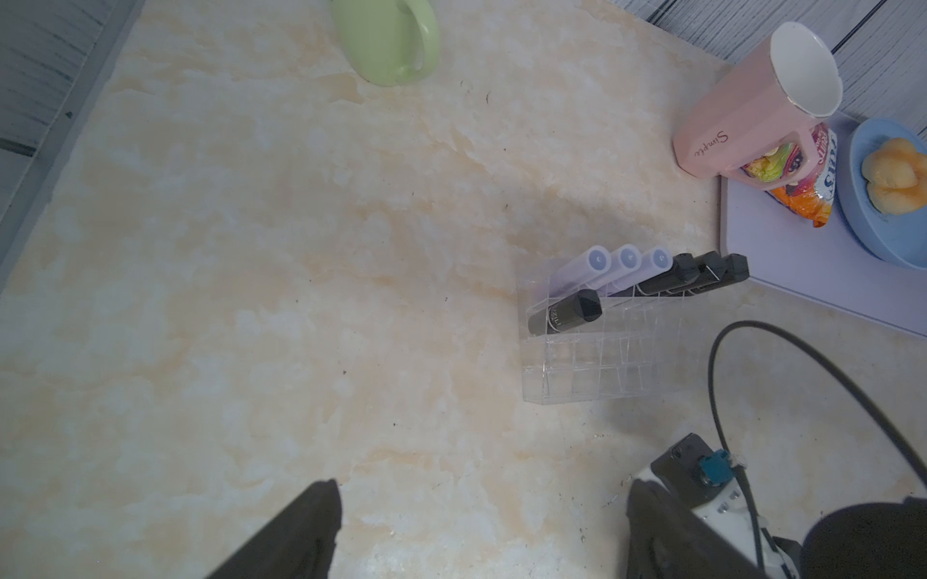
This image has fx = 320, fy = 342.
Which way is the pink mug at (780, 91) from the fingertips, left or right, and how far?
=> 9.6 inches to the right
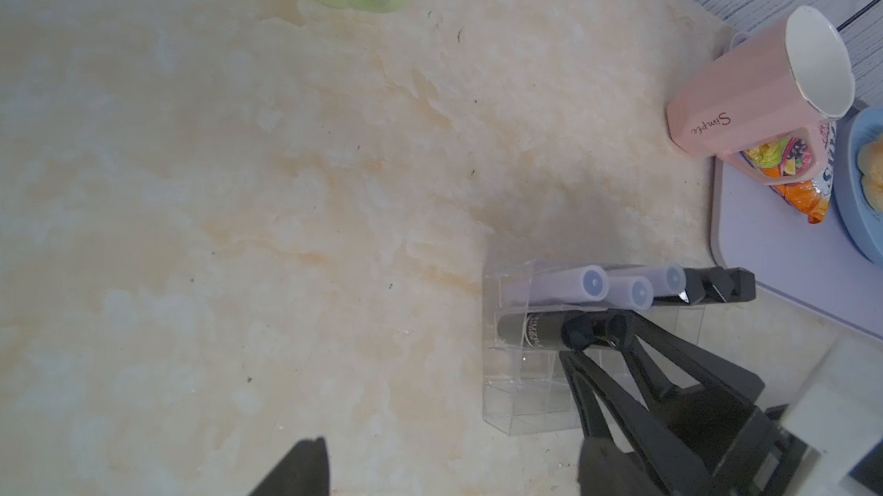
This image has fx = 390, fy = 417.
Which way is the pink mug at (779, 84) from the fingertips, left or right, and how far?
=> 9.5 inches to the right
